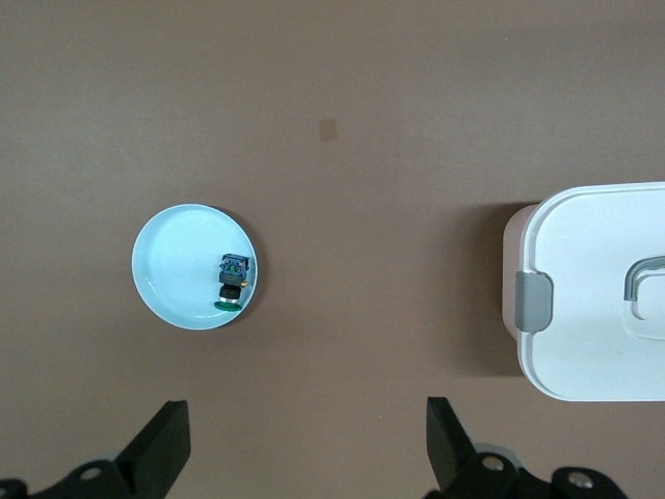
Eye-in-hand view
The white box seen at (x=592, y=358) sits 43.1 cm from the camera.
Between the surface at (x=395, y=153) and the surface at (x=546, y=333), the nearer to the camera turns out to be the surface at (x=546, y=333).
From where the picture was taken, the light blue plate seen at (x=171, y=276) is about 60.3 cm away.
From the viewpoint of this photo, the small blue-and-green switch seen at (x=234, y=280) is 56.8 cm away.
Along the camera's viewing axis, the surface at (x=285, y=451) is 63.7 cm out.
